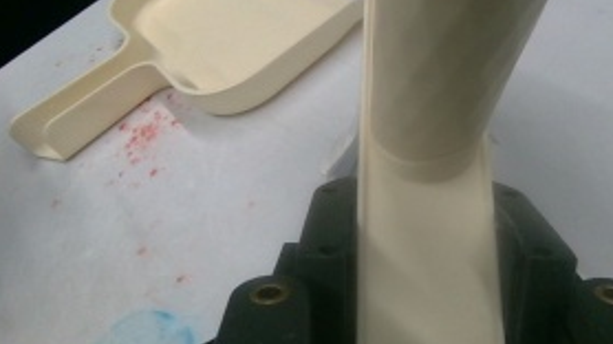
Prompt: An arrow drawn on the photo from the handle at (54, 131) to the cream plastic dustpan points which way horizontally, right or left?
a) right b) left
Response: a

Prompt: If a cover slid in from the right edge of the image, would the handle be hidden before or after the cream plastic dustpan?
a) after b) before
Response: a

